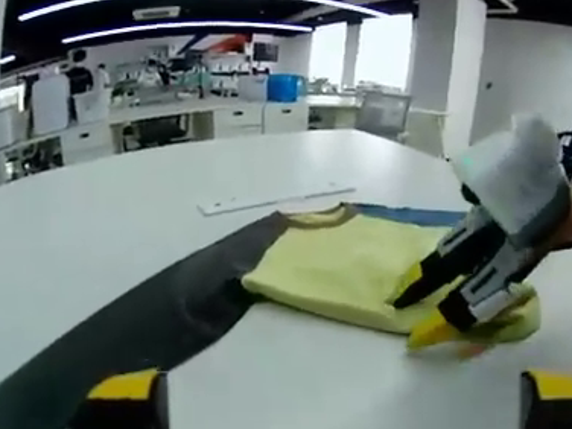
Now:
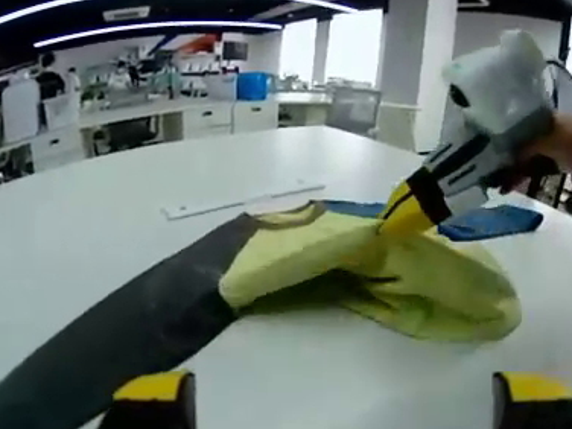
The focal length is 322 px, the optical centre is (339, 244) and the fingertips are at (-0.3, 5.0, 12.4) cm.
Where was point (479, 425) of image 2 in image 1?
[504, 423]
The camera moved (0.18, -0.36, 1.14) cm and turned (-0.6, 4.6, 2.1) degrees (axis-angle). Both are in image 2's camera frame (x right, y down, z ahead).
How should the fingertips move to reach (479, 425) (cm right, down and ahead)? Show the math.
Match in image 1: (504, 423)
Lens distortion: too large to triangulate
Depth ~ 19.5 cm
Right of the camera ~ 10.4 cm
Down from the camera ~ 13.5 cm
From the fingertips = (right, down, depth) - fingertips = (10.4, 13.5, 19.5) - (-0.3, 5.0, 12.4) = (10.7, 8.5, 7.1) cm
Is that point where the fingertips would close? no
